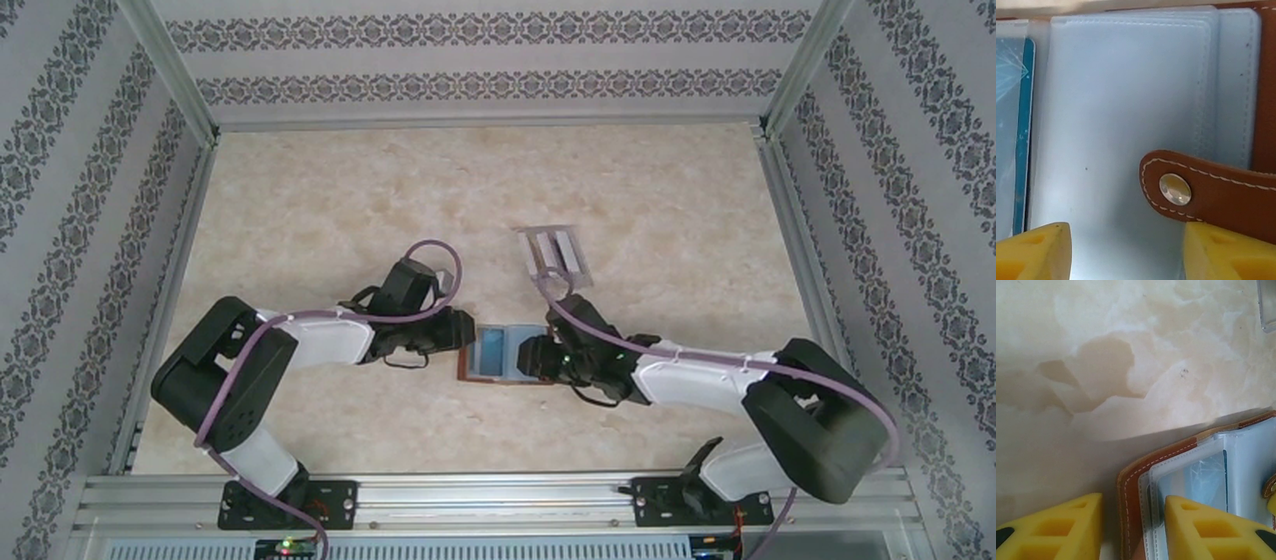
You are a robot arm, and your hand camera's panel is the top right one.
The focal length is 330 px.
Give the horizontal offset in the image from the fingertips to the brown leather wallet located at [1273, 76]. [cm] Right: 3.6 cm
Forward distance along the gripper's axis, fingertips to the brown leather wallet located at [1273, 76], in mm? 8 mm
